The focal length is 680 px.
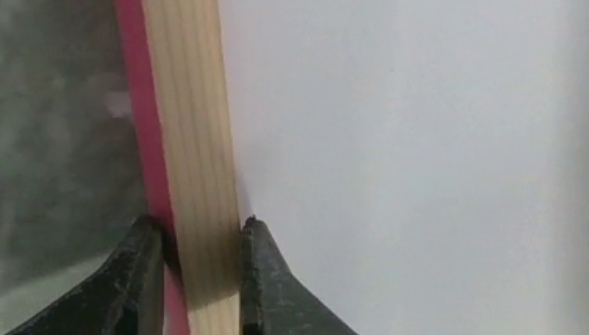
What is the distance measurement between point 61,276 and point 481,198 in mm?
122

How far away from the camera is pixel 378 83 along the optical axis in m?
0.17

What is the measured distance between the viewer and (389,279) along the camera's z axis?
197 mm

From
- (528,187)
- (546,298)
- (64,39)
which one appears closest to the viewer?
(64,39)

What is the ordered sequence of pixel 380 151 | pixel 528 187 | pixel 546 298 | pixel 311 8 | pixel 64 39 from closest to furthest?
pixel 64 39 → pixel 311 8 → pixel 380 151 → pixel 528 187 → pixel 546 298

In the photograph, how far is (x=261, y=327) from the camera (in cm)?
8.6

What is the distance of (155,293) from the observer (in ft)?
0.32

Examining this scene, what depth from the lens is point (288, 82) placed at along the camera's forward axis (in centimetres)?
15.6

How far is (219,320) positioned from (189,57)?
59 millimetres

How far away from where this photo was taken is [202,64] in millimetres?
128

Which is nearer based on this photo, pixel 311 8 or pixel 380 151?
pixel 311 8

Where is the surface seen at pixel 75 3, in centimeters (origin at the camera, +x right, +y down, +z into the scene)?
(-4.2, -3.2, 12.7)

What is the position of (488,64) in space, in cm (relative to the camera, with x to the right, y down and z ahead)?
(5.2, -2.8, 18.6)

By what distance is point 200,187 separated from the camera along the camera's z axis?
137 millimetres

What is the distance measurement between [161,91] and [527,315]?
0.535 feet

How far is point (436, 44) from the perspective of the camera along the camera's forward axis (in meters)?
0.17

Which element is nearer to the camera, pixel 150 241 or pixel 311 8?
pixel 150 241

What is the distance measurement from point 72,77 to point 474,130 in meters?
0.11

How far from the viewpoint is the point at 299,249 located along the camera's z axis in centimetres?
17.6

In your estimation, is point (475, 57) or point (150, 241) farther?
point (475, 57)

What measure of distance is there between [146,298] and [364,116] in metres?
0.09

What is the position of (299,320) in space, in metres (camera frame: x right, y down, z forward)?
(0.000, 0.020, 0.089)

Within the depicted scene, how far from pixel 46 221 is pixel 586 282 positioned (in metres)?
0.19
